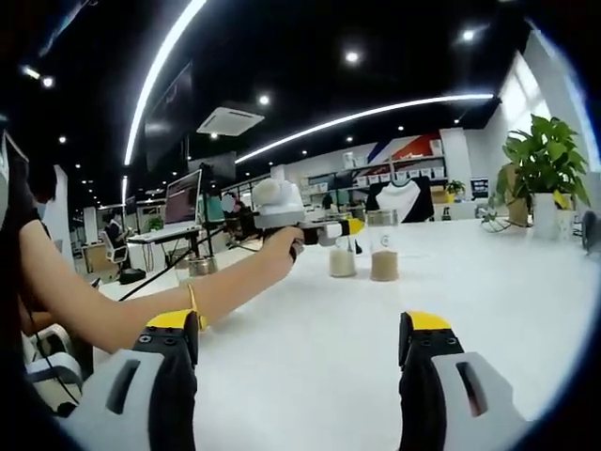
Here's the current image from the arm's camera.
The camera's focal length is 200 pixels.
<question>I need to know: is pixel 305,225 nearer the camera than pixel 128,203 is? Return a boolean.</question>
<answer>true</answer>
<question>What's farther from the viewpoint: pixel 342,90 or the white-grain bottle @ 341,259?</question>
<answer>pixel 342,90</answer>
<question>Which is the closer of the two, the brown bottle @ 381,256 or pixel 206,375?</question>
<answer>pixel 206,375</answer>
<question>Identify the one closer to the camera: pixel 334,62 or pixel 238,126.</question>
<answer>pixel 334,62</answer>
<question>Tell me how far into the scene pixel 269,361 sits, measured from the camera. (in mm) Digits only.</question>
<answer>163</answer>
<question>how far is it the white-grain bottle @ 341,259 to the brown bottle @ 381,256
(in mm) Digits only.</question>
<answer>80</answer>
